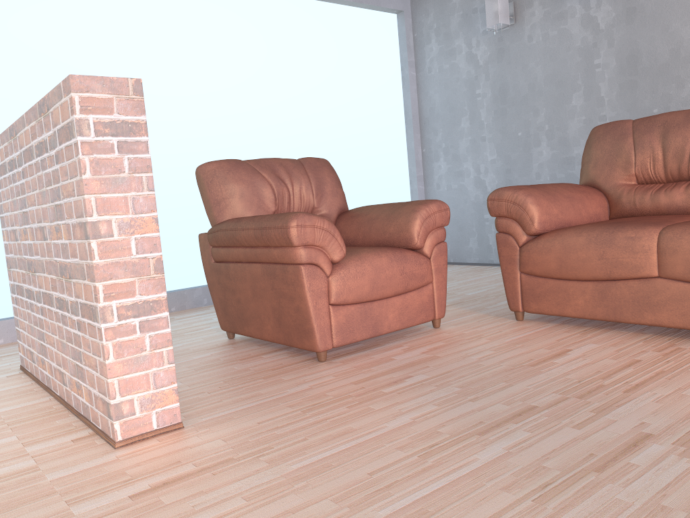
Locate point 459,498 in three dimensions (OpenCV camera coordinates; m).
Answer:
(0.24, 0.51, 1.27)

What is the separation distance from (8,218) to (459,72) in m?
3.81

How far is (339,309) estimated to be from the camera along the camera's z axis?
98.2 inches

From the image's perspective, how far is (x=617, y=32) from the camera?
4.06 metres

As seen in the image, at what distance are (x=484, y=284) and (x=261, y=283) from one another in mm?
2008

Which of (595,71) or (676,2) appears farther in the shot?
(595,71)

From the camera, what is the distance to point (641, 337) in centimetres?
242

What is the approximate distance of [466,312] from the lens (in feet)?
10.6

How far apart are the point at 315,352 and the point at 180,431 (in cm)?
92

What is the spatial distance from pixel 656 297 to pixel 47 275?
231cm

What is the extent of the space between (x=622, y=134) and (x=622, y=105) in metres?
1.13

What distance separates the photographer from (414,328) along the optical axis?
9.67 feet

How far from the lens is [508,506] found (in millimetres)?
1223

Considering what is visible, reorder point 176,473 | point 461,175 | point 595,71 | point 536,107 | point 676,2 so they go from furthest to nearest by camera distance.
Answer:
point 461,175 > point 536,107 > point 595,71 > point 676,2 > point 176,473

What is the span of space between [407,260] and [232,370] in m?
0.91

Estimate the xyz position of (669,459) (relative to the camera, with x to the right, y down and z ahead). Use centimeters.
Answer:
(74, 46, 136)

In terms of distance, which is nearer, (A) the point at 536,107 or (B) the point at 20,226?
(B) the point at 20,226

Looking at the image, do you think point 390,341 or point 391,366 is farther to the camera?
point 390,341

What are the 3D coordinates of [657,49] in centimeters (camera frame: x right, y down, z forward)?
(203, -136, 387)

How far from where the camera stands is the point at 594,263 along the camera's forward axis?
99.2 inches

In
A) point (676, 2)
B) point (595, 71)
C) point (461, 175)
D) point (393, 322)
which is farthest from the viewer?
point (461, 175)

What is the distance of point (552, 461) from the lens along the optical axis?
1402 mm

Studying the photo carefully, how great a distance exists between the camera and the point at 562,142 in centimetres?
448
